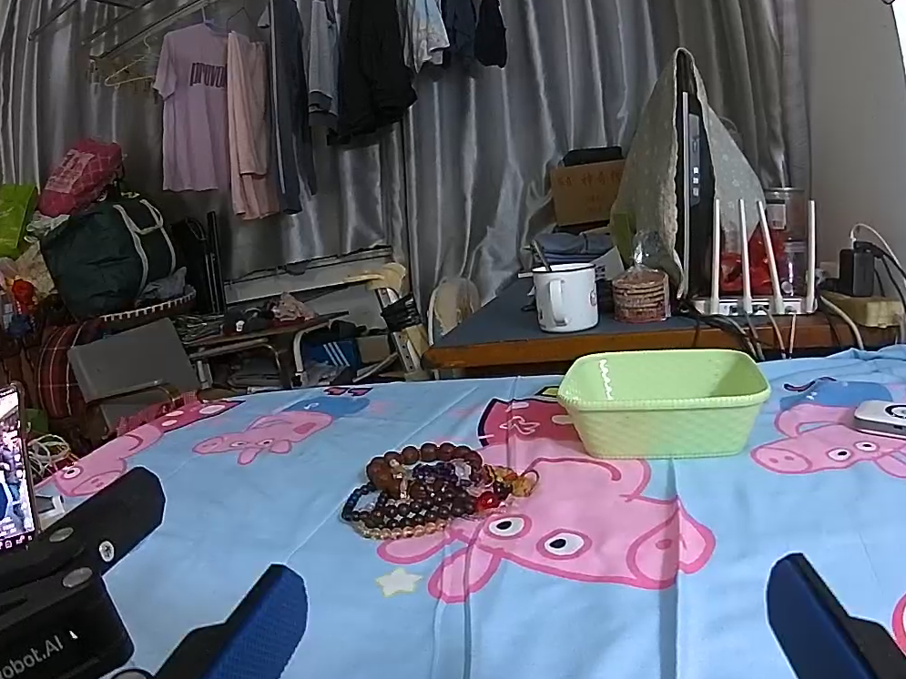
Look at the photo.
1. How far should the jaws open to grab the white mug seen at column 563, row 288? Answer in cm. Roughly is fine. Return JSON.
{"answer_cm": 8}
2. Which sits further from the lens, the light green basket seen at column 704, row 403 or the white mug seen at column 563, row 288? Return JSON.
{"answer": "white mug"}
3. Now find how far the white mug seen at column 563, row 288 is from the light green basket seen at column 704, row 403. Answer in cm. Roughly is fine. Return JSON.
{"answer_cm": 38}
